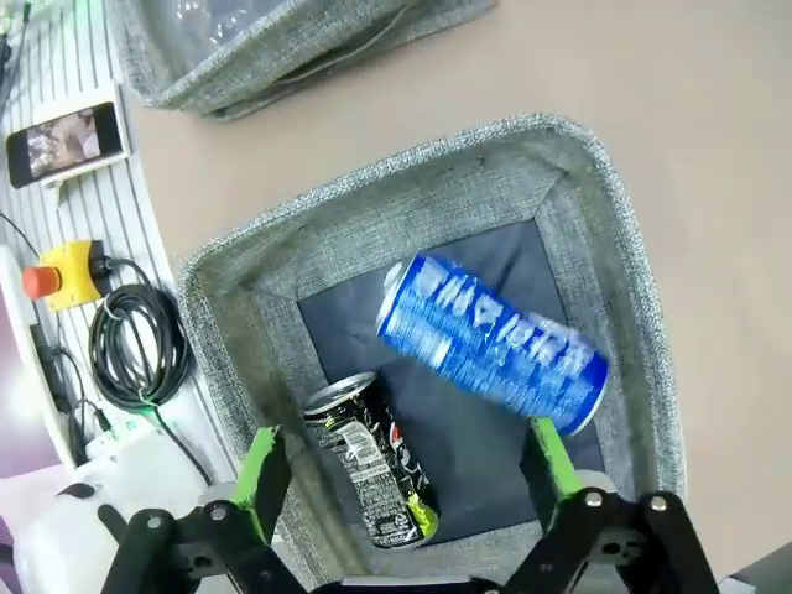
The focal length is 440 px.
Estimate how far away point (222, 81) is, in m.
0.207
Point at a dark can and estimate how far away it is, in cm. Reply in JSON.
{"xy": [370, 459], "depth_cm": 25.2}
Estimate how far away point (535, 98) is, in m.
0.248
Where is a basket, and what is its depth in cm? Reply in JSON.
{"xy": [370, 210], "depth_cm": 26.0}
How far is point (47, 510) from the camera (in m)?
0.292
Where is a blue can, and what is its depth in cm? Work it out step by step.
Location: (493, 344)
Opposite edges: (465, 390), (512, 306)
Size in pixels = √((512 - 465)² + (390 - 306)²) = 96 px
Actual size ≈ 5.1 cm
Depth = focal length × actual size / size in pixels = 440 × 5.1 / 96 = 23.4 cm
